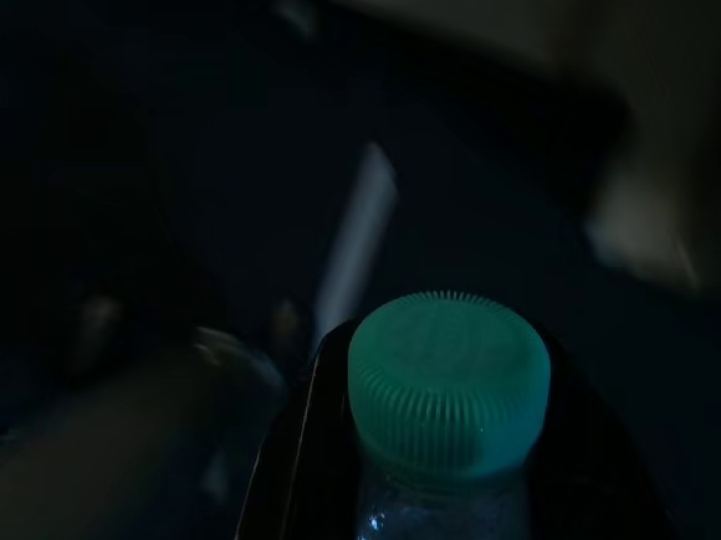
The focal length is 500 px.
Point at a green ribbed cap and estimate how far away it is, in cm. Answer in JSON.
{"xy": [449, 370], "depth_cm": 6.4}
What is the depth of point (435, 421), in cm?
6.0
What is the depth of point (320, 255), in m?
0.648
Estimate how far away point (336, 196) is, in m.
0.665
